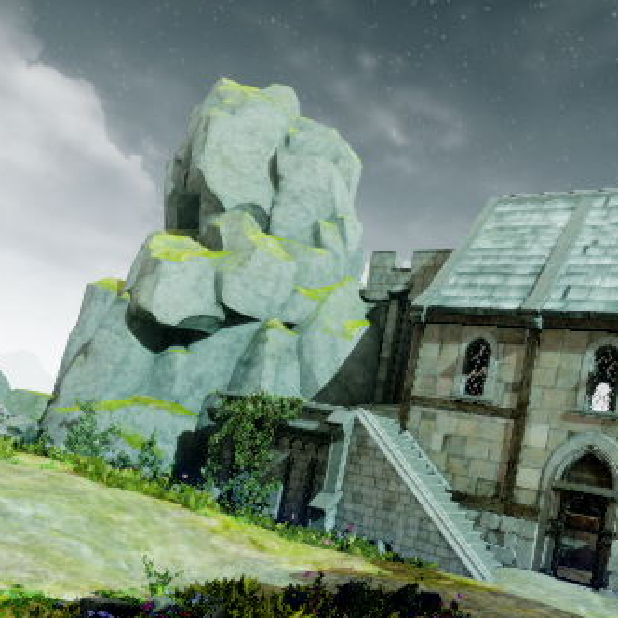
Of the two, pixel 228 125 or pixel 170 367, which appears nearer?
pixel 170 367

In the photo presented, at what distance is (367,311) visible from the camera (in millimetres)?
27199

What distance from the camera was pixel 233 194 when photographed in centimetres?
2795

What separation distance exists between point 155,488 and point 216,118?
1996cm

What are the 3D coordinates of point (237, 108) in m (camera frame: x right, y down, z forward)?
(-3.04, -9.14, 30.65)

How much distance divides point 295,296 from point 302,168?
675cm

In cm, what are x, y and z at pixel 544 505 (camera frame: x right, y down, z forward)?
(662, 549, 1539)

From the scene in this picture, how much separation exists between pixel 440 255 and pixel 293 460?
11.9 meters

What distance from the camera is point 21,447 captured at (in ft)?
53.1

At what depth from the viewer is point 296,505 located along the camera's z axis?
1771 centimetres

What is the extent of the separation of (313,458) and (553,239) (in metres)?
11.1

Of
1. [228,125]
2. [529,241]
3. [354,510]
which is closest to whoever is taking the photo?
[354,510]

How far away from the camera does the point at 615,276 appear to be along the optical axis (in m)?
17.2

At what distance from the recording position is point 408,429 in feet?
61.9

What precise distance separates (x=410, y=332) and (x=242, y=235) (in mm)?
7889

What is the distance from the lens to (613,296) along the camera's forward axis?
53.9 feet

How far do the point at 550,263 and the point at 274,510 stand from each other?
11807 mm

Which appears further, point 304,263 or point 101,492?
point 304,263

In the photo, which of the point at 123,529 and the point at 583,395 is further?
the point at 583,395

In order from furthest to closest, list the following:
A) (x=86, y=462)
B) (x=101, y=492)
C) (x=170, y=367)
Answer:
(x=170, y=367), (x=86, y=462), (x=101, y=492)

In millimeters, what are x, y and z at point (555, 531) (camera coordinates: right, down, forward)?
(6813, 6116, 14973)

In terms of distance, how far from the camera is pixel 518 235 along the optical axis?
2114cm

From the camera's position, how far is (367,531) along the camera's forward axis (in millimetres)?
15732
